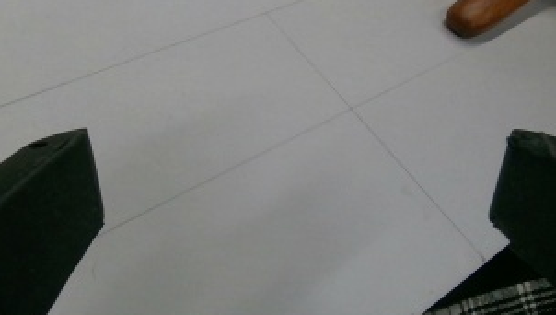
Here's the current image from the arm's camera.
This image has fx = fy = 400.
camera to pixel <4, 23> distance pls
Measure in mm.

236

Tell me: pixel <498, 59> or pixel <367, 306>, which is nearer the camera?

pixel <367, 306>

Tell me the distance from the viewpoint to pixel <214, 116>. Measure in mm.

218

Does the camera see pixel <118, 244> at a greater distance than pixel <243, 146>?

Nope

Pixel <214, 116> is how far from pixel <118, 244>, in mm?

83

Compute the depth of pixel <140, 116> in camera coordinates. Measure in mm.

212

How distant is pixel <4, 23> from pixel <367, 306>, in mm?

257

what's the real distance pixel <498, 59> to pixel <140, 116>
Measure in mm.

233

